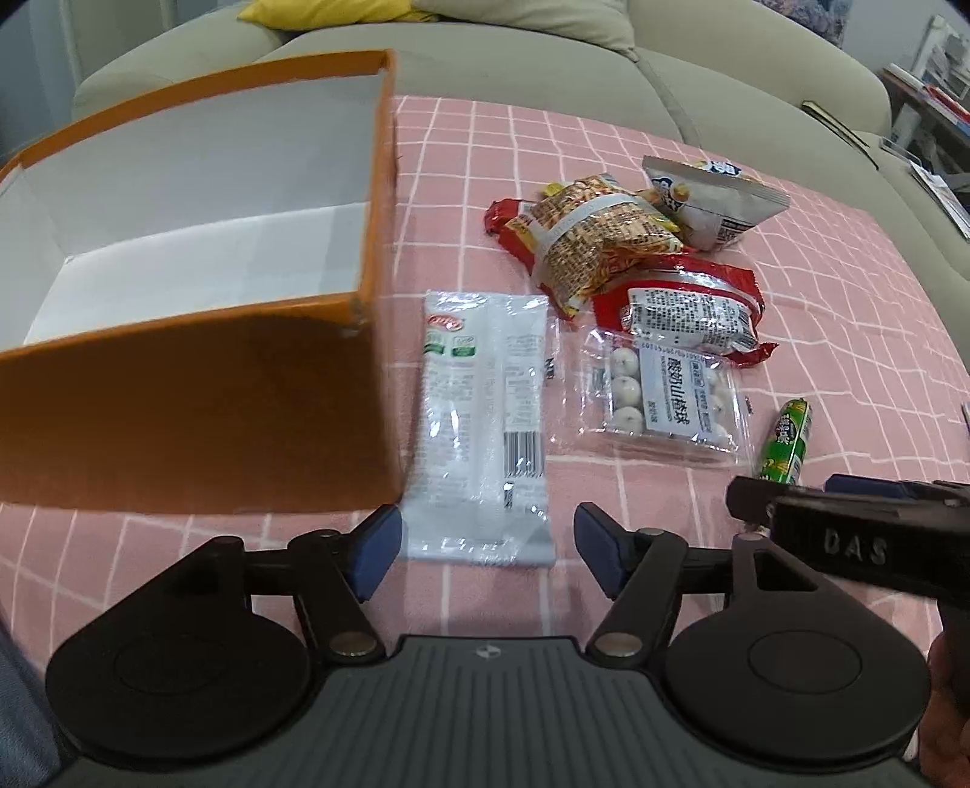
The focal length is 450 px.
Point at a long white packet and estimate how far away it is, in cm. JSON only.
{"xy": [478, 417], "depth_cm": 19.3}
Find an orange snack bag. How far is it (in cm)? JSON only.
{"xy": [595, 237], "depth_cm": 21.8}
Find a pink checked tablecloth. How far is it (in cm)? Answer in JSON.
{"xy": [818, 291], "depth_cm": 30.4}
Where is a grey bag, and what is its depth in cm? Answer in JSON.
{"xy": [716, 200], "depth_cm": 25.2}
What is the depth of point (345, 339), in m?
0.091
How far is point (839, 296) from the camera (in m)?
0.309
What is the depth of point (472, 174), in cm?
31.7
